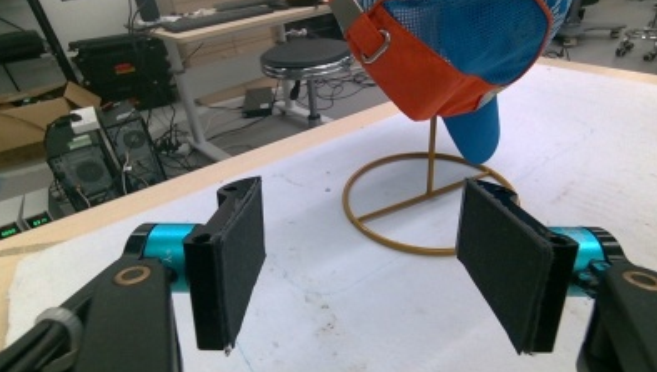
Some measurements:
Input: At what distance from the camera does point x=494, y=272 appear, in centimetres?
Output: It's 8.8cm away.
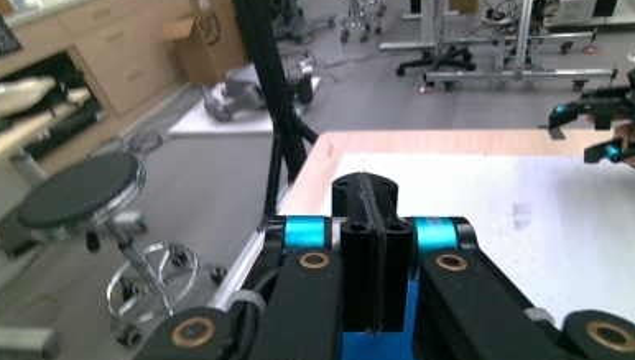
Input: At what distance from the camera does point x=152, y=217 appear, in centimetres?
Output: It's 170.5cm away.
